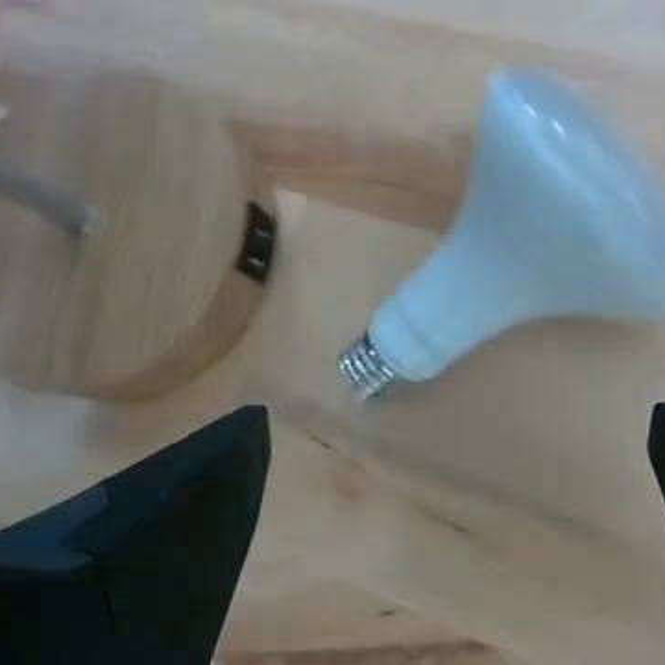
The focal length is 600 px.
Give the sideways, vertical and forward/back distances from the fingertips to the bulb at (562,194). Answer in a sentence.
Measured from the fingertips in the gripper frame, the bulb at (562,194) lies 0.026 meters right, 0.035 meters up and 0.062 meters forward.
